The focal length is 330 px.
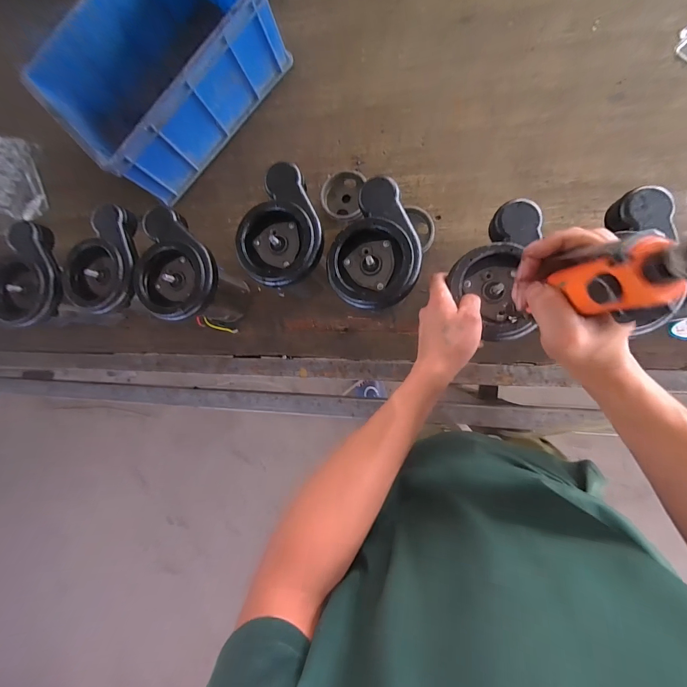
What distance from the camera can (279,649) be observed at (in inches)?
8.79

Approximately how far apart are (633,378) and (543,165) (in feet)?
1.552

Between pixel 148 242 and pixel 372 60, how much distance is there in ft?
1.775

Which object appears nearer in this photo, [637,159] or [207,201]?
[637,159]

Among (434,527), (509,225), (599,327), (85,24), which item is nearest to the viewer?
(599,327)

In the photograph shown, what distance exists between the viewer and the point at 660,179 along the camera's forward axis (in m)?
0.537

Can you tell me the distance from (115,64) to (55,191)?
426mm

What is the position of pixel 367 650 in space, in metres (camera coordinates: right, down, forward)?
(0.016, 0.206, 0.219)

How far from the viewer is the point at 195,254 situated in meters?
0.469

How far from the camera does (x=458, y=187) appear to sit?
22.98 inches

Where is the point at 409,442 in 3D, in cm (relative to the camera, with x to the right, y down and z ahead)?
(6.8, 10.3, 33.8)

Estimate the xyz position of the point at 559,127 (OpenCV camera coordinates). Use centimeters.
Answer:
(37.7, -37.6, 56.8)

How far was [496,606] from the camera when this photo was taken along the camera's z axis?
0.717ft

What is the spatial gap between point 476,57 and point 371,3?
23.2cm

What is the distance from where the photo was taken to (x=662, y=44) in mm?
546

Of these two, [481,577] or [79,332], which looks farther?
[79,332]

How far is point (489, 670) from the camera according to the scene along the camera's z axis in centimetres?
18.6

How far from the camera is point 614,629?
0.635 ft

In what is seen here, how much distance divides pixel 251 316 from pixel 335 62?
528mm

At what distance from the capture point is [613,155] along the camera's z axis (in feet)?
1.790

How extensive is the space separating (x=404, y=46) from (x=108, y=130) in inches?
24.20

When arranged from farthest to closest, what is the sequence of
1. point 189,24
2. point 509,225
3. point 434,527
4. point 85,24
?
point 189,24, point 85,24, point 509,225, point 434,527

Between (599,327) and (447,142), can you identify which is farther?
(447,142)
